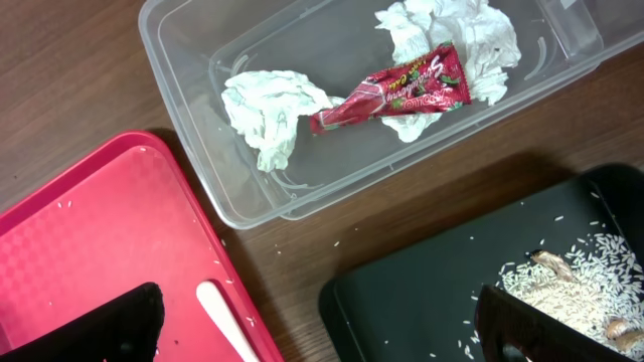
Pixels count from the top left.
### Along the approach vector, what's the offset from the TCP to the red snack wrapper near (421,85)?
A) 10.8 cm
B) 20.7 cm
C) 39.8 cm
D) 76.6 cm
B)

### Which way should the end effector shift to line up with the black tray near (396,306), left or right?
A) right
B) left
A)

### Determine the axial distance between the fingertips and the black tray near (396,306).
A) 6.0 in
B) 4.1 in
A)

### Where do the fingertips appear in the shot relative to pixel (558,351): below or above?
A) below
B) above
B)

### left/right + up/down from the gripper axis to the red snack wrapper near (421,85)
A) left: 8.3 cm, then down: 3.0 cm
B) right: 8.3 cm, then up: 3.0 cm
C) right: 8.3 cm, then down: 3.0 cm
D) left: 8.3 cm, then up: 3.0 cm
B)

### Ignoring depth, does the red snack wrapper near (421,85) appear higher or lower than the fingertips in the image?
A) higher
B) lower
A)

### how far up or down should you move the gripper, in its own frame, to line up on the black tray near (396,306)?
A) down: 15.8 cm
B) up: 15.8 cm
A)

